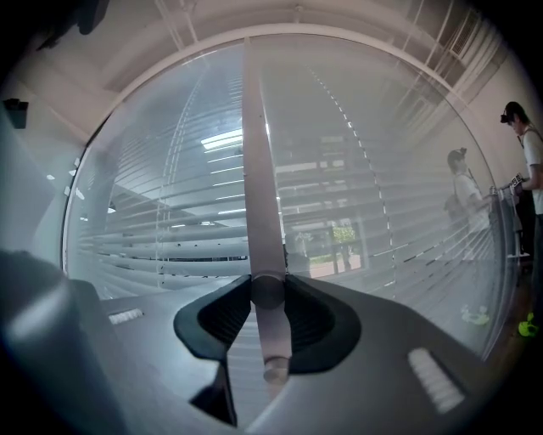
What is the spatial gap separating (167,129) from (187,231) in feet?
0.81

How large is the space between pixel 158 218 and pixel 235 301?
7.64 inches

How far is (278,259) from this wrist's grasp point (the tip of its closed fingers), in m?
0.02

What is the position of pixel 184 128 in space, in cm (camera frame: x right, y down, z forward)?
(-17.4, -17.4, 20.9)

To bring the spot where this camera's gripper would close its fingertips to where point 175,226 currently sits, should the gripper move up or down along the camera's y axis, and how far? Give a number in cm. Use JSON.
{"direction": "up", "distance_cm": 3.3}

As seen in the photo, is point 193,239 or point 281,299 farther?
point 193,239

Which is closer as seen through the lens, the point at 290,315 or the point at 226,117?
the point at 290,315

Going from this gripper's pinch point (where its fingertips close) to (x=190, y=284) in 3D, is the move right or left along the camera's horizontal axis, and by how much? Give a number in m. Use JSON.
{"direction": "left", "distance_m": 0.101}

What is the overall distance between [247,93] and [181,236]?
241 mm

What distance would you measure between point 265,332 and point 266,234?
0.309 feet

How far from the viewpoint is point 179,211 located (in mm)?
176

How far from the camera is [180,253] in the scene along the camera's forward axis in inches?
6.19

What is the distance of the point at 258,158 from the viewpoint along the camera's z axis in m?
0.14

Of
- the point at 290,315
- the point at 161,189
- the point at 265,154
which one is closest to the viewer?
the point at 290,315

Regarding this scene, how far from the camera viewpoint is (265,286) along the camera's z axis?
9.8cm

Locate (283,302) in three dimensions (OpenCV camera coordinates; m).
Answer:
(0.013, 0.076, 0.097)

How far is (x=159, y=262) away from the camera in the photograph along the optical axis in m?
0.16

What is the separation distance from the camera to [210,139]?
198mm

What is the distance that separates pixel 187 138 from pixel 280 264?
270mm

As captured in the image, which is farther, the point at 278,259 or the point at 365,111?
the point at 365,111

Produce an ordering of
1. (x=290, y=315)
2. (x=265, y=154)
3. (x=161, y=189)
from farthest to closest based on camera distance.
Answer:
(x=161, y=189), (x=265, y=154), (x=290, y=315)

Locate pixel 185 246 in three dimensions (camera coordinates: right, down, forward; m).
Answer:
(-0.117, 0.047, 0.159)

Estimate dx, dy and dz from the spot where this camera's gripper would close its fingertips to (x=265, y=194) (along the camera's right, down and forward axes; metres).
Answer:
(0.003, -0.070, 0.011)

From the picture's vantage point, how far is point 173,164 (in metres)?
0.19

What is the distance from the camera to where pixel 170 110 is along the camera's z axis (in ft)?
0.76

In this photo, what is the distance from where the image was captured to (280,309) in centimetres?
9.8

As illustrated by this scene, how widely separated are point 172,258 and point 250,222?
140mm
